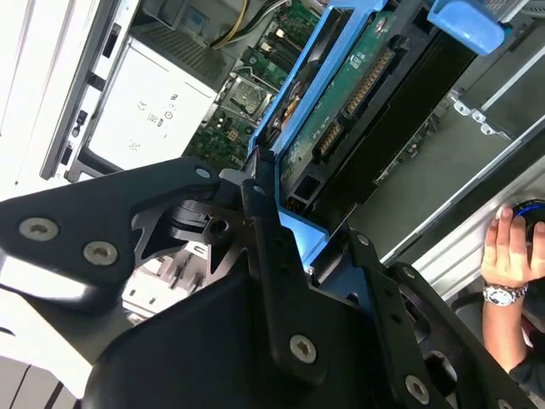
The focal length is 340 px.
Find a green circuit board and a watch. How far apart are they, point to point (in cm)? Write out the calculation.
Green circuit board: at (351, 72), depth ≈ 12.3 cm
Watch: at (502, 296), depth ≈ 57.1 cm
Gap across the image ≈ 42.1 cm
Depth gap = 57.1 − 12.3 = 44.8 cm
Total distance = √(gap across the image² + depth gap²) = √(42.1² + 44.8²) = 61.5 cm
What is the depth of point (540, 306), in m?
0.843
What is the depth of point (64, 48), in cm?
41.2
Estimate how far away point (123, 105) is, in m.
0.287
